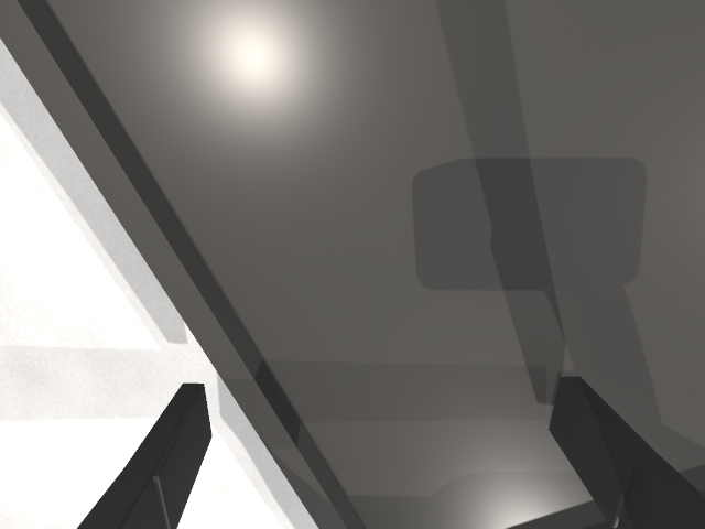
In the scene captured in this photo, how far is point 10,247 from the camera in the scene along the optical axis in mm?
105

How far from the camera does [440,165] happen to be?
0.304 feet

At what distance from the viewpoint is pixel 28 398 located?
0.119 meters

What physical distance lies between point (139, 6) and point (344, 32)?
0.140 ft

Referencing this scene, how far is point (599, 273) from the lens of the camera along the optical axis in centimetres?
9.9

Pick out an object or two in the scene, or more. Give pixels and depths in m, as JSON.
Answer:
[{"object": "tray", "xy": [409, 227], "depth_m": 0.097}]

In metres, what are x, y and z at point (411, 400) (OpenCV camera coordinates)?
(0.016, 0.036, 0.111)

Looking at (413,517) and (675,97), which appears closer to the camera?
(675,97)

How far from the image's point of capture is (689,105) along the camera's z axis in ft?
0.286

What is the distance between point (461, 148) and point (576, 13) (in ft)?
0.110

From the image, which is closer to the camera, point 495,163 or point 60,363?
point 495,163

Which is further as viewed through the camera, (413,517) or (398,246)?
(413,517)

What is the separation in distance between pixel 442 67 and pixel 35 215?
103 millimetres

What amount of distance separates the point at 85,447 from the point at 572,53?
0.535 feet

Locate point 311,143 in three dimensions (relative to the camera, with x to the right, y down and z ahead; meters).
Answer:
(-0.009, -0.027, 0.092)

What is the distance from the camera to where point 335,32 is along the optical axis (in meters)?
0.086

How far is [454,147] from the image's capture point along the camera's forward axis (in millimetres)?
91

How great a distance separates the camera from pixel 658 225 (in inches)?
3.73
